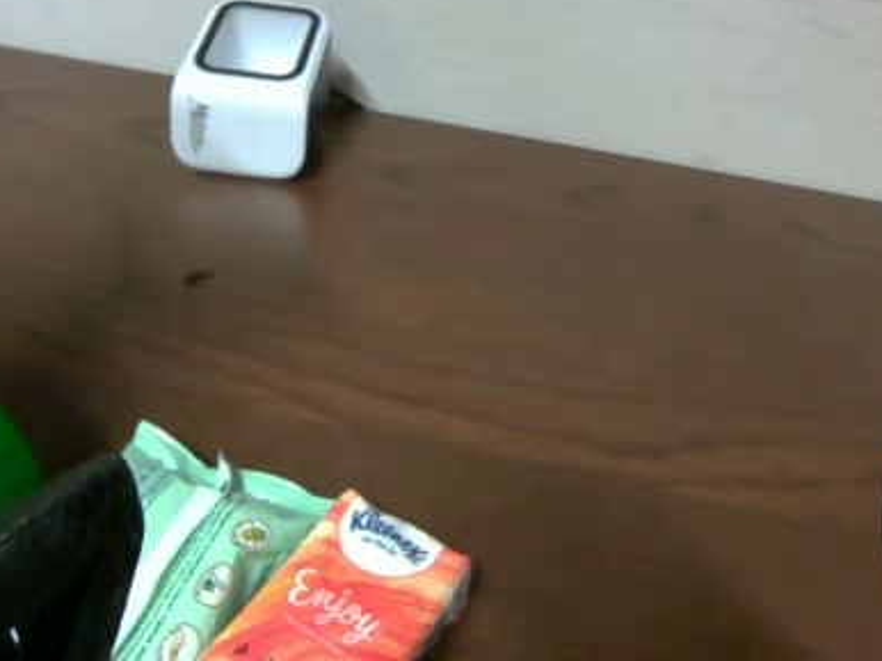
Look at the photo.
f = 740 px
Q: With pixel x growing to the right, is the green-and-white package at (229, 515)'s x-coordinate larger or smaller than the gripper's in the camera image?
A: smaller
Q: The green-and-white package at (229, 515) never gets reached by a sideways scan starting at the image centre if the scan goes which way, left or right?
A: right
